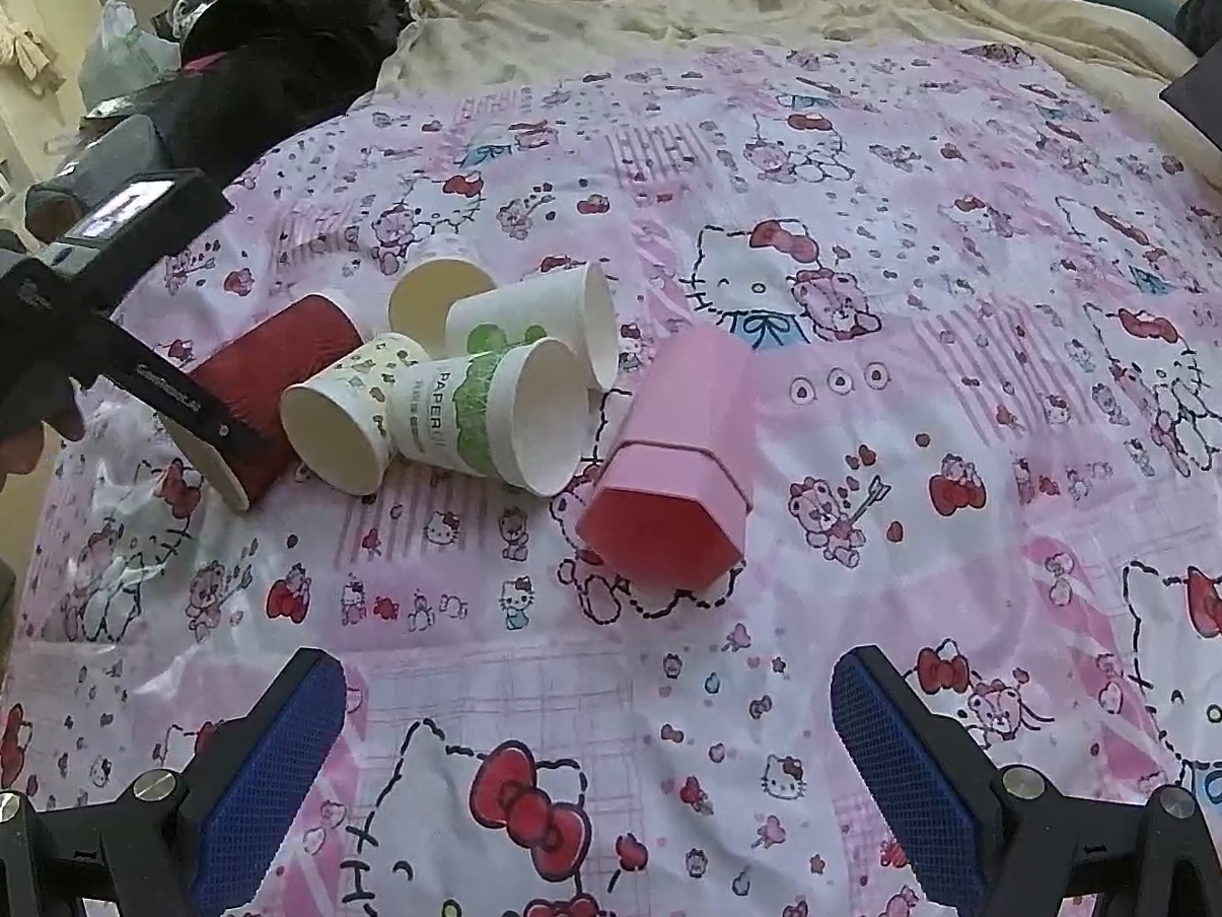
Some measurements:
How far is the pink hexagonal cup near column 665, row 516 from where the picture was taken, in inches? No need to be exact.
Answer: 9 in
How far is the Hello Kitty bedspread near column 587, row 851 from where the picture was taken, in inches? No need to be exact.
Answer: 8 in
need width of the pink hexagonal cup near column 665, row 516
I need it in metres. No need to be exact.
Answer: 0.06 m
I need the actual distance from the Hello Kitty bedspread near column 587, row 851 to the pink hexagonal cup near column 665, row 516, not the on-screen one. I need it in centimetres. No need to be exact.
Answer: 13 cm
